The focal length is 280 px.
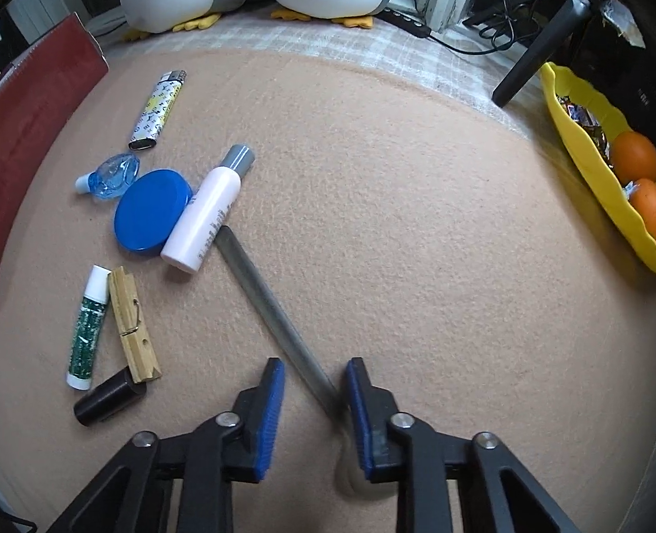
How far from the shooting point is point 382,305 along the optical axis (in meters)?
0.13

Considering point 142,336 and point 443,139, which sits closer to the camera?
point 142,336

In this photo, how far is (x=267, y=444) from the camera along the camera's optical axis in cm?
6.8

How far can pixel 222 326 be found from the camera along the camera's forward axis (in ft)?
0.41

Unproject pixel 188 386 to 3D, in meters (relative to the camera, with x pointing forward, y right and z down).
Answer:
(0.117, -0.068, 0.057)

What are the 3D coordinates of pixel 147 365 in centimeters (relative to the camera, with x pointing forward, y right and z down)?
(10.9, -8.6, 4.5)

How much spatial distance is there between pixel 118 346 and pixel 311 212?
0.422 feet

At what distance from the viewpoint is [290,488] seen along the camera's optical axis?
0.347 ft

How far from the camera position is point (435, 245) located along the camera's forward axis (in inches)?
5.64

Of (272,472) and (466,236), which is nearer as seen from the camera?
(272,472)

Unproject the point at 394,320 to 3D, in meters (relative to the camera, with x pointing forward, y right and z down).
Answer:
(0.131, 0.032, 0.025)

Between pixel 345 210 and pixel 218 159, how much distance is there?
0.266 ft

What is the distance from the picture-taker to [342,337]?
12.8 cm

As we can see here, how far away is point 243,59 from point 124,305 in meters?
0.21

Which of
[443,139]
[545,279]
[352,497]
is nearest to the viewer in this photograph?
[352,497]

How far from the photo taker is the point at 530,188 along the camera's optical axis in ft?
0.53

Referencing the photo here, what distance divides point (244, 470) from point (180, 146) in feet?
0.59

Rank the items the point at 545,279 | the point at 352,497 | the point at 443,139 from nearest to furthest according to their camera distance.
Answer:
the point at 352,497, the point at 545,279, the point at 443,139

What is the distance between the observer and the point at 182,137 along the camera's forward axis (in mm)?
156

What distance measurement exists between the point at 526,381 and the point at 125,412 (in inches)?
8.98

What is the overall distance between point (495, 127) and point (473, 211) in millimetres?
94

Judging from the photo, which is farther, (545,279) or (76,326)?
(545,279)

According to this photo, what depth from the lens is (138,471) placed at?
4.4 cm
